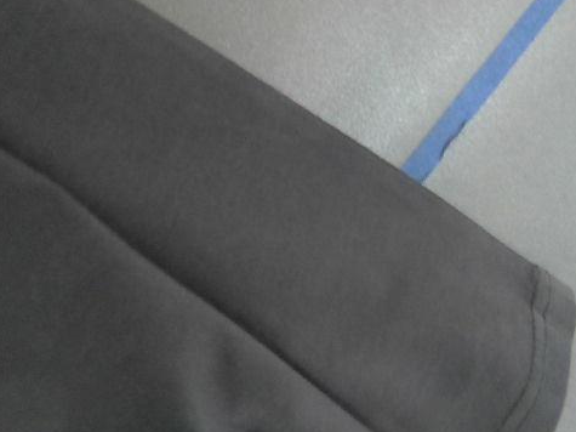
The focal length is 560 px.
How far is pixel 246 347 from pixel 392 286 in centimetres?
5.1

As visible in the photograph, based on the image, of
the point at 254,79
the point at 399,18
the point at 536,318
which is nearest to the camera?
the point at 254,79

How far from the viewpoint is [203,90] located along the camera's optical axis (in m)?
0.147

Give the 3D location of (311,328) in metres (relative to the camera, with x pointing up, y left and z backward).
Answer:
(-0.032, -0.007, -0.159)

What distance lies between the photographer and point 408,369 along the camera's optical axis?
0.570ft

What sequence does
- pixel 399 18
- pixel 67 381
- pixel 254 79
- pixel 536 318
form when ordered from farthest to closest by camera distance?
pixel 536 318, pixel 399 18, pixel 254 79, pixel 67 381

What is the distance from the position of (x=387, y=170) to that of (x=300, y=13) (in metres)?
0.053

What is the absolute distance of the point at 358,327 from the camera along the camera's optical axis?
16.6 centimetres

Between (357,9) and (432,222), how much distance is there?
72 millimetres

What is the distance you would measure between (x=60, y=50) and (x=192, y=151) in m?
0.037

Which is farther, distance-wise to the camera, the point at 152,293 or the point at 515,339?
the point at 515,339

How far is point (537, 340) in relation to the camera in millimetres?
201

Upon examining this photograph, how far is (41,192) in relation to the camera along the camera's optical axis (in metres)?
0.131

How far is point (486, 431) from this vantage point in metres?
0.188

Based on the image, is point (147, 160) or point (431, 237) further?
point (431, 237)

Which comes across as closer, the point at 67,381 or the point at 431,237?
the point at 67,381

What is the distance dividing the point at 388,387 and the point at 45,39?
13.2 cm

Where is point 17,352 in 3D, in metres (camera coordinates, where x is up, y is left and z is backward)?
(-0.030, 0.060, -0.129)

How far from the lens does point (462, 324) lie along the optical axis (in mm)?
186

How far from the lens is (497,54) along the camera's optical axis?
0.198 metres

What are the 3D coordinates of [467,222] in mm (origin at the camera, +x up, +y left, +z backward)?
(-2, -62, -191)

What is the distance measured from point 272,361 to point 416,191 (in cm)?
7.1

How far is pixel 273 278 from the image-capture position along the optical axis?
154 millimetres
